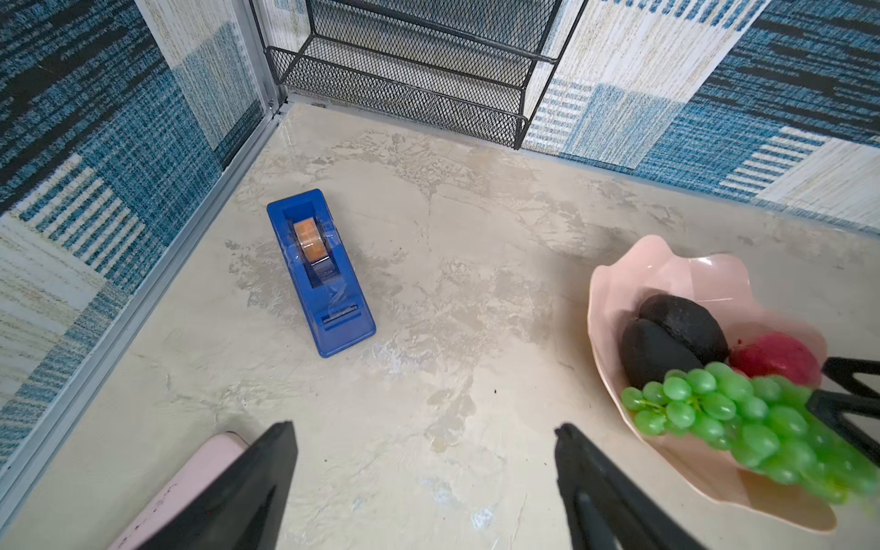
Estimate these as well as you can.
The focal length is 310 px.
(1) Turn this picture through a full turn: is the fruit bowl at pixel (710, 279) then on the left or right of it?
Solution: Right.
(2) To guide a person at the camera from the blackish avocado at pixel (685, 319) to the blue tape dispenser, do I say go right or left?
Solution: Left.
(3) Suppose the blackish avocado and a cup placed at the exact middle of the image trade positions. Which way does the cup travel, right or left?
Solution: Right.
